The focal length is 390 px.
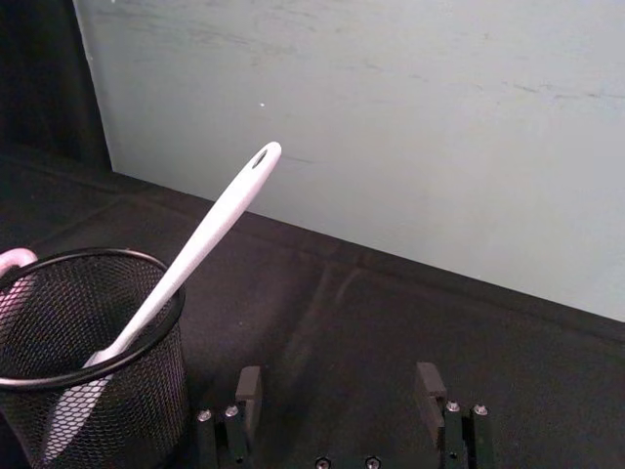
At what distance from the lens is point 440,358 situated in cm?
29.4

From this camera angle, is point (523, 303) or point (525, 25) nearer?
point (523, 303)

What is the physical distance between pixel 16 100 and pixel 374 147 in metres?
0.731

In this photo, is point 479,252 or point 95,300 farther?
point 479,252

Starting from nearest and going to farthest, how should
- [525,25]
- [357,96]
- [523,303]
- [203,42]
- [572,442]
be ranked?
1. [572,442]
2. [523,303]
3. [525,25]
4. [357,96]
5. [203,42]

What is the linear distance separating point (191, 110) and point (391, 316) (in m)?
0.638

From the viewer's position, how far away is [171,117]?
808 millimetres

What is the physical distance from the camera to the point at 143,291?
212mm

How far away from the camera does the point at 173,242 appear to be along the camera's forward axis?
0.391m

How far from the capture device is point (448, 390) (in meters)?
0.274

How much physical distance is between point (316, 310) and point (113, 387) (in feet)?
0.624

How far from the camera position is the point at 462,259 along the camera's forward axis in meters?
0.721

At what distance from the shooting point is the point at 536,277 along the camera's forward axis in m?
0.685

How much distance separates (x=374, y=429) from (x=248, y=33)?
0.646 metres

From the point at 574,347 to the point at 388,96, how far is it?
456 mm

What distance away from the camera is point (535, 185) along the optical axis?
1.994 ft

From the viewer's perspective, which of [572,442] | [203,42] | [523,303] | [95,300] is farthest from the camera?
[203,42]

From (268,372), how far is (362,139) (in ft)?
1.628

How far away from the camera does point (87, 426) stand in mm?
161

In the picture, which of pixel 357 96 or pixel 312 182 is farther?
pixel 312 182

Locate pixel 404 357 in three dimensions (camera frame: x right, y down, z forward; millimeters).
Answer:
(71, 93, 294)

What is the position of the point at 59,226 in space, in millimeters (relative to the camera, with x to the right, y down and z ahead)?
(-265, -9, 399)

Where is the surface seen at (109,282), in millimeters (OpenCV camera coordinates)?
(-110, 26, 209)
